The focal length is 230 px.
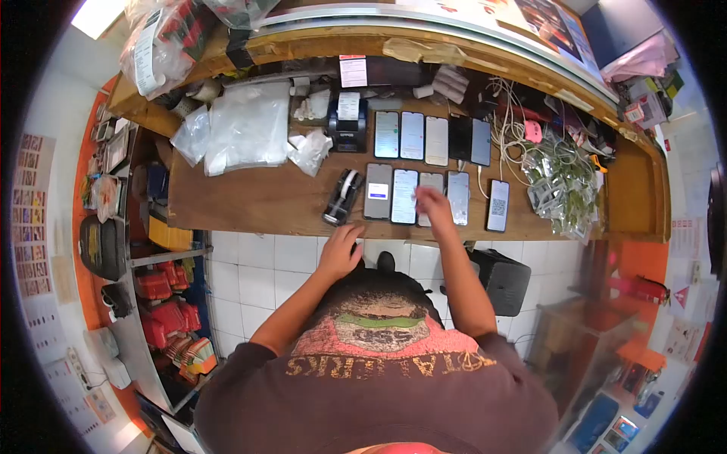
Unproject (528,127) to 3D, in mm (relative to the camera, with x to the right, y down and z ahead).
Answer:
(595, -354, 676)

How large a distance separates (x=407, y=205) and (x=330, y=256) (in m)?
0.279

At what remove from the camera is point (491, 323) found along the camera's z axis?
39.2cm

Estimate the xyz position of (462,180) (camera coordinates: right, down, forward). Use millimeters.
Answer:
(287, -126, 678)

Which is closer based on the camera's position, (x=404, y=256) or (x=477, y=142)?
(x=477, y=142)

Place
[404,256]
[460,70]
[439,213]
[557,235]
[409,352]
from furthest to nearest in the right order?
[404,256], [557,235], [460,70], [439,213], [409,352]

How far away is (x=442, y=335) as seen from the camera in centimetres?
26.5

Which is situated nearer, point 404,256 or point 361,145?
point 361,145

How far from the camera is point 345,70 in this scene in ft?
1.912

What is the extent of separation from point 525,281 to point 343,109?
1.119m

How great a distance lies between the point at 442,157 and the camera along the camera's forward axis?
0.685 metres

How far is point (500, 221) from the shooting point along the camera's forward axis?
68.2 cm

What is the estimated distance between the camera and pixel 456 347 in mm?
242

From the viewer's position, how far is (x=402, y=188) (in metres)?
0.682

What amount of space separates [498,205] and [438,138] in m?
0.292

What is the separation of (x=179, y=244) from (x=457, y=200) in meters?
1.692

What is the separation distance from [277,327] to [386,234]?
1.305 ft

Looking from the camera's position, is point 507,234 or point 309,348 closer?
point 309,348

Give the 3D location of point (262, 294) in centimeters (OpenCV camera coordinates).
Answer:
(-77.4, 53.2, 150.1)

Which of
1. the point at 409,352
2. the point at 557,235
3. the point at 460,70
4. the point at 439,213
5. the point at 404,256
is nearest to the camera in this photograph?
the point at 409,352

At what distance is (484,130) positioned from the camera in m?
0.680

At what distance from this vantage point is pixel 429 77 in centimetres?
70.4

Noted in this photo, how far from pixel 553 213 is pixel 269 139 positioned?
41.60 inches
